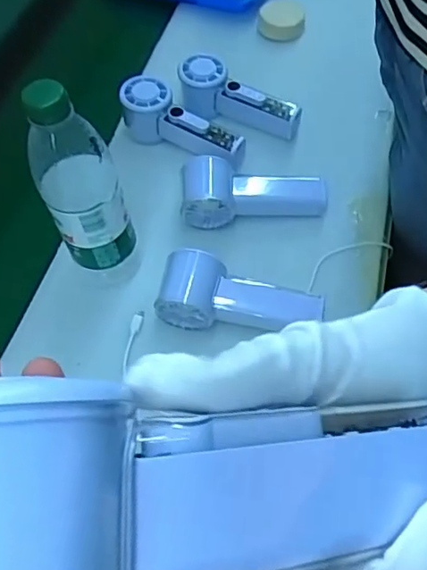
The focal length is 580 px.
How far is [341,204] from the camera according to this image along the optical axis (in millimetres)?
626

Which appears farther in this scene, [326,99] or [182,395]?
[326,99]

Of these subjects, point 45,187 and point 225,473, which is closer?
point 225,473

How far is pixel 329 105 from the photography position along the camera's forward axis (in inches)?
31.91

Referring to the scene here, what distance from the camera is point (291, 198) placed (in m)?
0.612

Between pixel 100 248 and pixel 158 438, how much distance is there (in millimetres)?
415

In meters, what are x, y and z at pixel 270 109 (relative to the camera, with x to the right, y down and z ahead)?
(0.067, -0.207, 0.673)

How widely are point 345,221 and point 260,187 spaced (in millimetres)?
100

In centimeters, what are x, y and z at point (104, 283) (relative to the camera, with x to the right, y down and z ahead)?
(-10.7, -0.3, 59.8)

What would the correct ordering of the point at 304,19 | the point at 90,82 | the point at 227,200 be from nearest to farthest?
1. the point at 227,200
2. the point at 304,19
3. the point at 90,82

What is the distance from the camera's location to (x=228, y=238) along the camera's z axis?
62.5 cm

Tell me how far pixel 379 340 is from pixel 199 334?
38.7cm

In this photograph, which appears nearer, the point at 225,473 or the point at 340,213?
the point at 225,473

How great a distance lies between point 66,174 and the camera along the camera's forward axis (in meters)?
0.483

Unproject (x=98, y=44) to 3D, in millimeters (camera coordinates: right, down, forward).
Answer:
(-197, -417, 1009)

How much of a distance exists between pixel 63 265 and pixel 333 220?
0.931 feet

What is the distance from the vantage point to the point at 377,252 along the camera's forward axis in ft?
1.970

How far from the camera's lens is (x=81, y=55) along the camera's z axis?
105.1 cm

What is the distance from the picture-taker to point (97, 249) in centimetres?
54.5

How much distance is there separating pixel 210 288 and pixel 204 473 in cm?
39.5

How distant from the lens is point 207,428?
15.0 cm

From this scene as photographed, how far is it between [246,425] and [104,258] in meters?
0.418

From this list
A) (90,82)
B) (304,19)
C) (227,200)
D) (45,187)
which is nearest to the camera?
(45,187)
